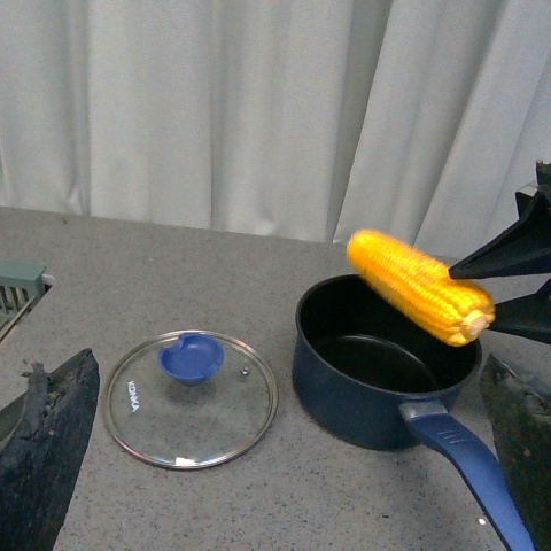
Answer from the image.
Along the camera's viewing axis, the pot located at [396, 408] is 36.5 cm out.
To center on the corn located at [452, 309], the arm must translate right.
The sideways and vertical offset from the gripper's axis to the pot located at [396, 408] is 11.2 cm to the right and 20.2 cm down.
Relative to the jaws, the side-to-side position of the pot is 11.2 cm to the right.
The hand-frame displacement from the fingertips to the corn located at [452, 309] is 13.5 cm to the right, 10.7 cm down and 18.6 cm forward.
